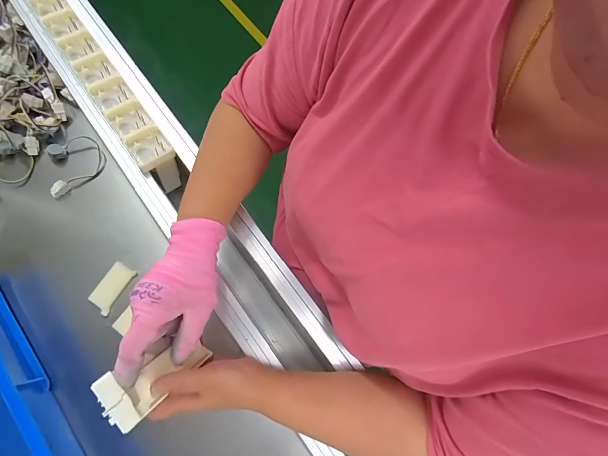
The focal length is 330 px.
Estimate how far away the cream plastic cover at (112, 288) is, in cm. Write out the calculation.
Edges: (133, 270), (101, 315)
True span ≈ 8.7 cm
Apparent span = √((133 − 101)² + (315 − 270)²) = 55 px
Depth = focal length × true span ÷ apparent span = 330 × 8.7 ÷ 55 = 52.2 cm
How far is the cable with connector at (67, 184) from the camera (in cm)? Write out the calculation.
Edges: (49, 190), (107, 159)
True span ≈ 11.5 cm
Apparent span = √((107 − 49)² + (190 − 159)²) = 66 px
Depth = focal length × true span ÷ apparent span = 330 × 11.5 ÷ 66 = 57.5 cm
